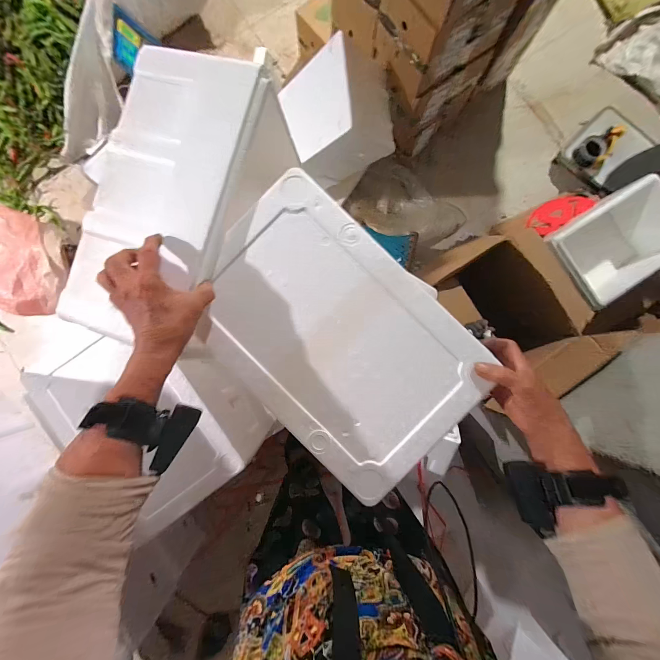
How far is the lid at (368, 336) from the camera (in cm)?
39.6
